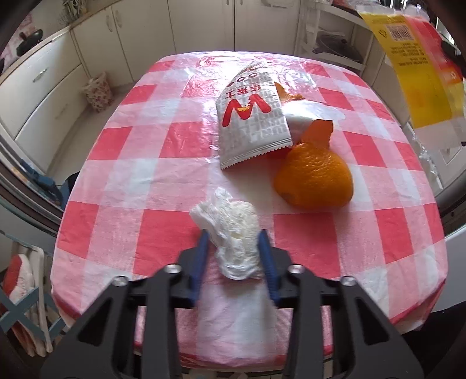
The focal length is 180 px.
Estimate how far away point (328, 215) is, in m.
0.138
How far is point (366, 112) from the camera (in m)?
0.220
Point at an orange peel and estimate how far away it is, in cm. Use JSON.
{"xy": [314, 178], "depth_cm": 12.4}
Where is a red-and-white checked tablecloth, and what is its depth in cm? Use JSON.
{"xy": [131, 186], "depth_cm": 15.4}
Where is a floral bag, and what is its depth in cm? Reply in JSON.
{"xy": [97, 92], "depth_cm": 83.4}
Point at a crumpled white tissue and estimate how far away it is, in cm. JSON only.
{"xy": [233, 233], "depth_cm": 11.5}
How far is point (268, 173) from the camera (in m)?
0.160
